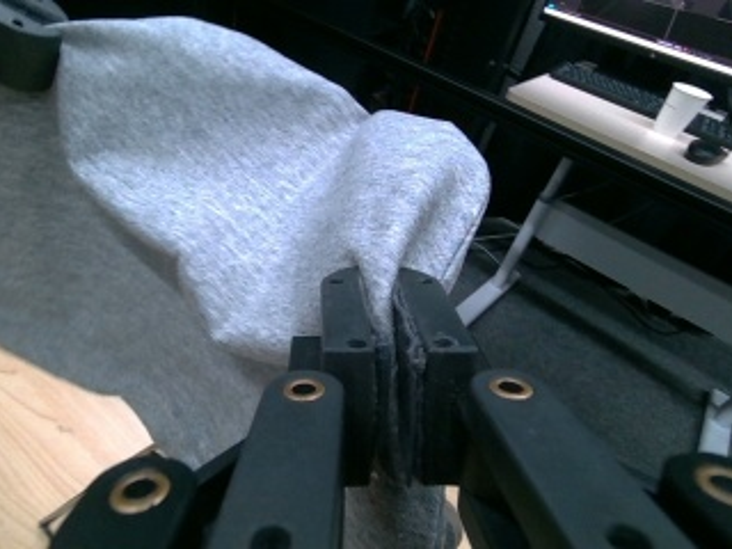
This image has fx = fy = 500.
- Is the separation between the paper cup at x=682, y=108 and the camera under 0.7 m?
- no
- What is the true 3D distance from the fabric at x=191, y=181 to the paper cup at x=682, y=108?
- 118.5 cm
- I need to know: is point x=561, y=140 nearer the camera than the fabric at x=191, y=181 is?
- no
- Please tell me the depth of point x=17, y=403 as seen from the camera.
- 38.7 cm
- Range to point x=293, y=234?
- 16.1 cm
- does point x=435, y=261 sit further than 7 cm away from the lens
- yes
